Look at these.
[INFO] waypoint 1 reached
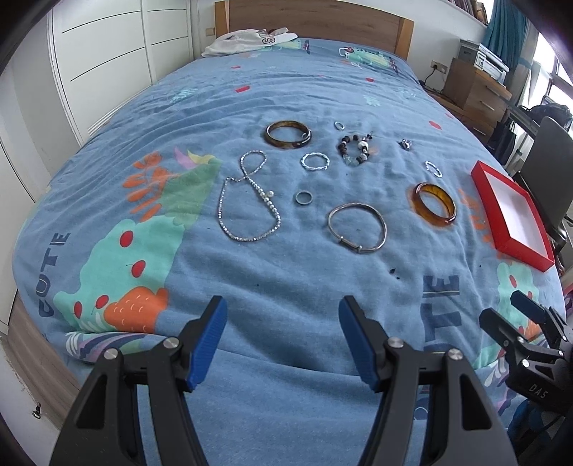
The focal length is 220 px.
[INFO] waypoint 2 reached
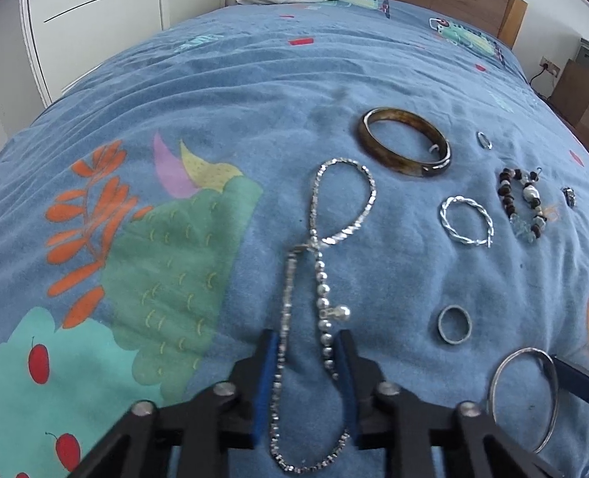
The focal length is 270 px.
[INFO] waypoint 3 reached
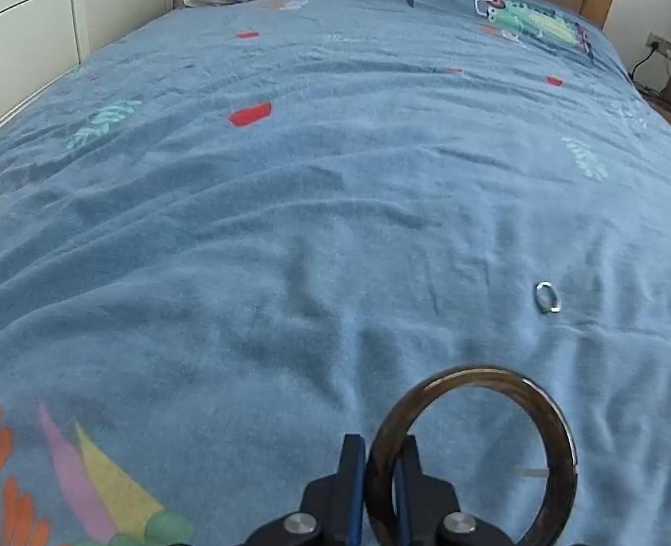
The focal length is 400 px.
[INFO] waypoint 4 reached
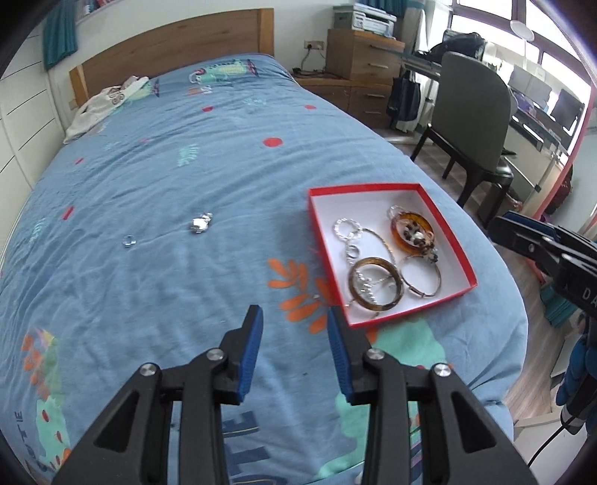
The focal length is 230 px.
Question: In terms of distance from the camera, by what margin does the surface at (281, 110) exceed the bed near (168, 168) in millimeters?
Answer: 203 mm.

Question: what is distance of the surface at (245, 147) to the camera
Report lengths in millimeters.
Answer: 470 mm.

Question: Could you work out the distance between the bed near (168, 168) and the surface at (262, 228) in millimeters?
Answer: 287 mm.

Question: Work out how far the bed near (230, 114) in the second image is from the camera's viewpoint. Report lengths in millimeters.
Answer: 192 mm.

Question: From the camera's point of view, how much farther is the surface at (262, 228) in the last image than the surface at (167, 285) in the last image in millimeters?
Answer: 64 mm.

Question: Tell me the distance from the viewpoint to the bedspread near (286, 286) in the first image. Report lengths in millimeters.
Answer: 196 mm.

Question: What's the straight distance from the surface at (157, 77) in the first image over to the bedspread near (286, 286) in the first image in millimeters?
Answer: 1687 mm.

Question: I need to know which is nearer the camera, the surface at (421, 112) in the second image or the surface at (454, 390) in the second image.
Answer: The surface at (454, 390) in the second image.

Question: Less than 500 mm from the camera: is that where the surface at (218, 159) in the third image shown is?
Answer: Yes.

